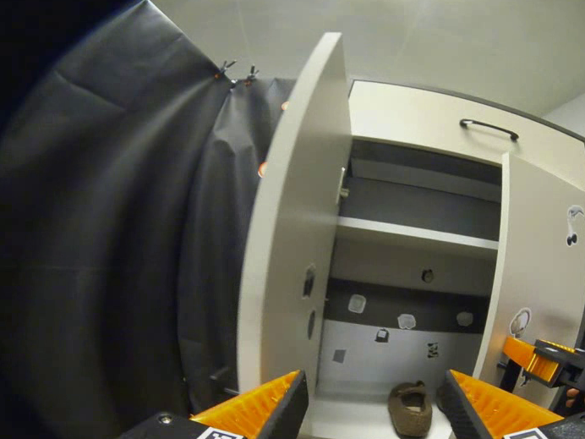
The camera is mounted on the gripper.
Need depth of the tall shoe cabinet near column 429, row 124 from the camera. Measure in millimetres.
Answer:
389 mm
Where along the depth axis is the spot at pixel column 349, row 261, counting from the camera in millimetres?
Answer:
630 mm
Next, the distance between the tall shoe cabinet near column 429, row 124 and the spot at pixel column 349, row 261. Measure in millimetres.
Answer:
397 mm
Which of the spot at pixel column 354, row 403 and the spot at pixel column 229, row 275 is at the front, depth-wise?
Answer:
the spot at pixel column 354, row 403
